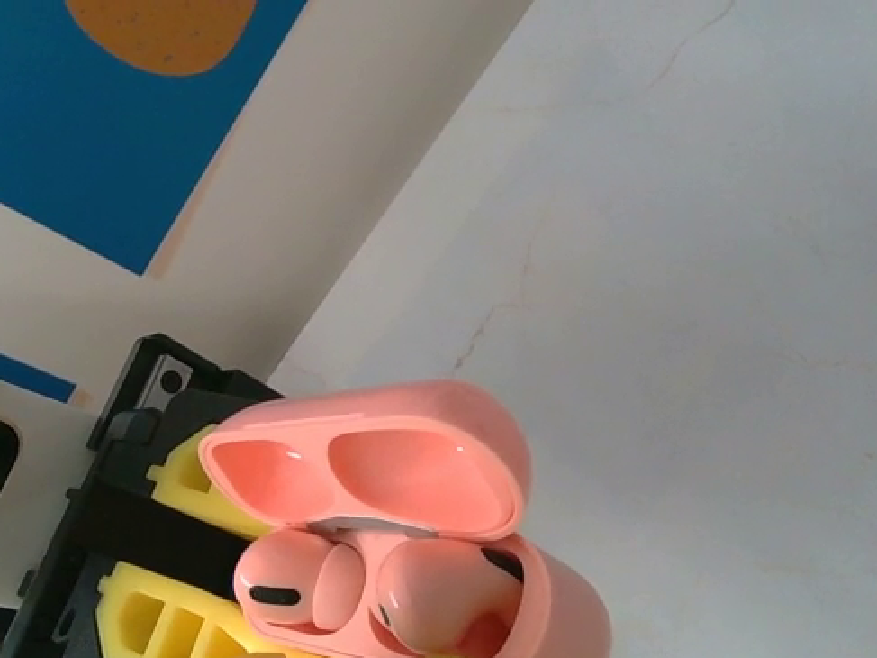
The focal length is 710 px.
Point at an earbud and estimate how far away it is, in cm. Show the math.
Location: (296, 577)
Edges: (237, 571), (362, 586)
Size in pixels = √((362 - 237)² + (586 - 571)²) = 126 px
Physical size ≈ 2.0 cm
Distance = focal length · physical size / size in pixels = 710 · 2.0 / 126 = 11.3 cm
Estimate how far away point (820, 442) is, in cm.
28.3
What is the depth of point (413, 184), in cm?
58.6
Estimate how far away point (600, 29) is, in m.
0.477
